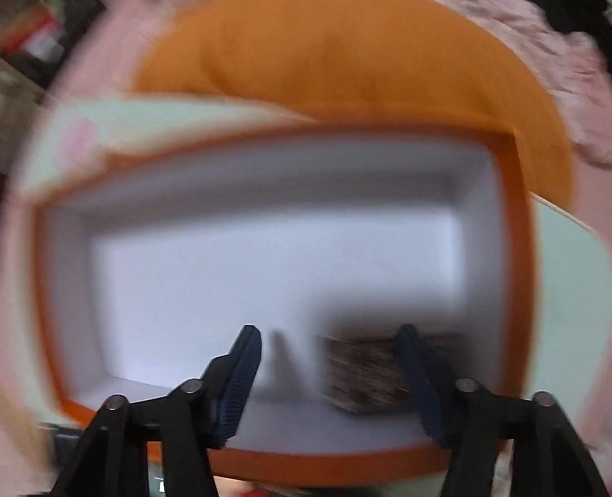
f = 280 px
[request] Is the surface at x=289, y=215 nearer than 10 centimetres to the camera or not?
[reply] no
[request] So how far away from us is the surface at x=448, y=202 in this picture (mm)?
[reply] 138
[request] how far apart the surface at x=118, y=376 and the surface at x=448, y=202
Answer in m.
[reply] 0.256
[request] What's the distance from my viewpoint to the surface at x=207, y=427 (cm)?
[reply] 6.2
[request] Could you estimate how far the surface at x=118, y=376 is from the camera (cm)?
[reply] 16.3
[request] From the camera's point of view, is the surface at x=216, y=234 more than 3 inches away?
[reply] yes
